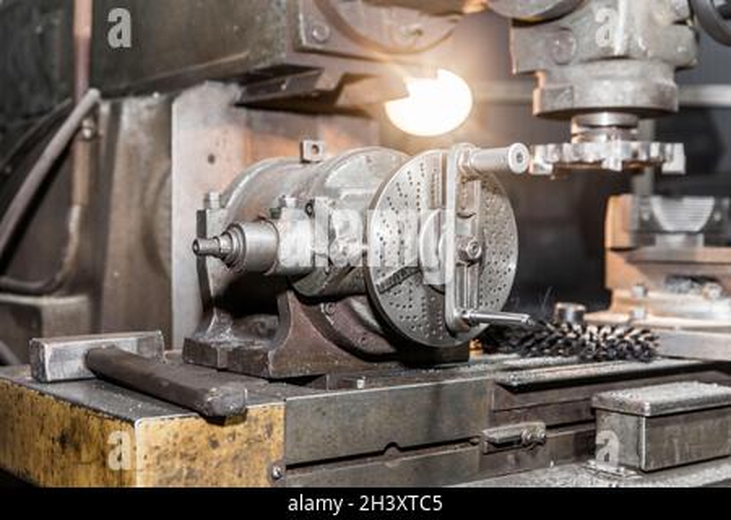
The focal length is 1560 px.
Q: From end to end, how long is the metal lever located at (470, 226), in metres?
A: Around 0.16 m.
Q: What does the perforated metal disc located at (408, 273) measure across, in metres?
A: Around 0.17 m.
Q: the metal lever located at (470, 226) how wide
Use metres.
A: Around 0.03 m.
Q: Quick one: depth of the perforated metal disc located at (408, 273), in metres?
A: Around 1.35 m.
